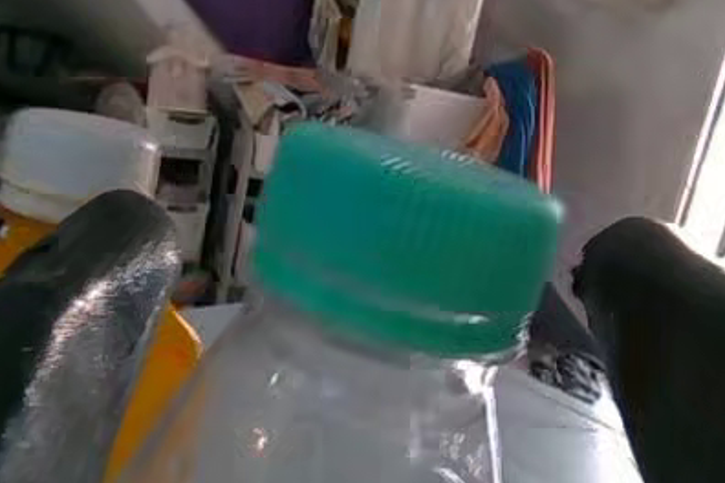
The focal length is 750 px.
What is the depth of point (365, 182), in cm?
8.1
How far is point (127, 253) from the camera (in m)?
0.085
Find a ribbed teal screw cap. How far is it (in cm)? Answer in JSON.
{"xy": [409, 246], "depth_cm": 7.9}
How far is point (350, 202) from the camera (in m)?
0.081
